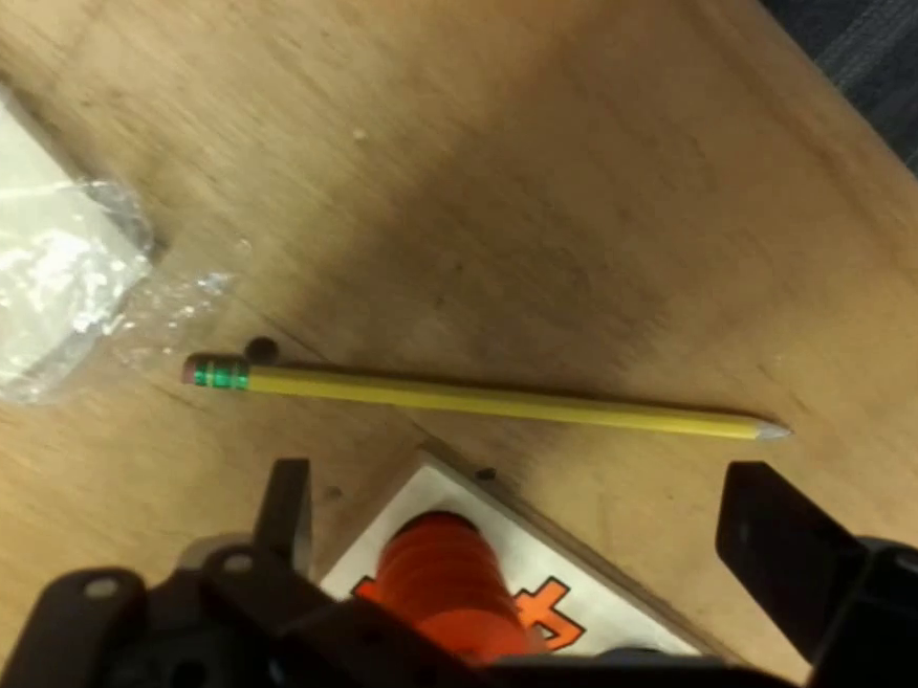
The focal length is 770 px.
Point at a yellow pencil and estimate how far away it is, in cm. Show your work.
Location: (496, 401)
Edges: (184, 368), (790, 431)
Apparent size = √((790 - 184)² + (431 - 368)²) = 609 px
Actual size ≈ 18.3 cm
Distance = focal length · actual size / apparent size = 770 · 18.3 / 609 = 23.1 cm
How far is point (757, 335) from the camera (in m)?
0.229
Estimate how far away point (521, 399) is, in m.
0.223
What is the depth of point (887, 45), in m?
1.116
